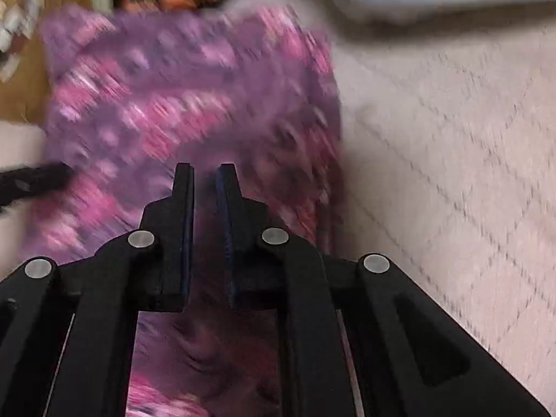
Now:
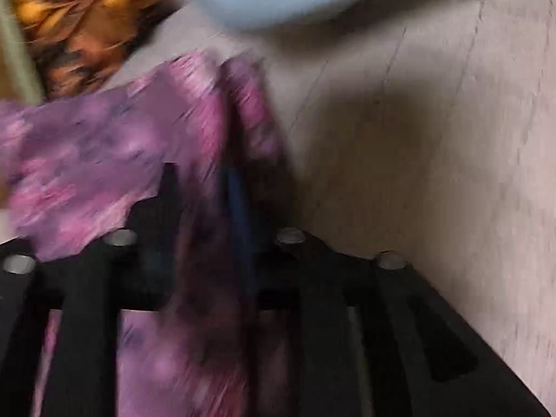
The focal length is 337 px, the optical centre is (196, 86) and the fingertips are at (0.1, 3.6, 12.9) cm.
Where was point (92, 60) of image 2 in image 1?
[168, 5]
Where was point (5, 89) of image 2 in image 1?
[80, 4]
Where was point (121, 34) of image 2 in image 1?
out of view
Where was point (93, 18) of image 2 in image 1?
out of view
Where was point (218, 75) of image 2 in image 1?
[301, 33]
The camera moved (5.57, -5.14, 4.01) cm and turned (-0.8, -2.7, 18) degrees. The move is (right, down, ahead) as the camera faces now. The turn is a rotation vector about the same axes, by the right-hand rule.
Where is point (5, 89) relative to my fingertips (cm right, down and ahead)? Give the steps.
In image 1: (80, 4)
Lens distortion: too large to triangulate
Depth by eye ~ 28.3 cm
Right of the camera ~ -18.1 cm
Down from the camera ~ 0.3 cm
From the fingertips = (right, down, depth) - fingertips = (-18.1, 0.3, 28.3) - (0.1, 3.6, 12.9) = (-18.2, -3.3, 15.4) cm
Is that point where the fingertips would close? no
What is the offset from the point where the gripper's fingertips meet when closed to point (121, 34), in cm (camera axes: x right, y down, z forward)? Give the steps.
In image 1: out of view, so can't triangulate
Depth by eye ~ 28.0 cm
Right of the camera ~ -6.4 cm
Down from the camera ~ -4.4 cm
From the fingertips = (right, down, depth) - fingertips = (-6.4, -4.4, 28.0) - (0.1, 3.6, 12.9) = (-6.5, -8.0, 15.1) cm
Is that point where the fingertips would close? no
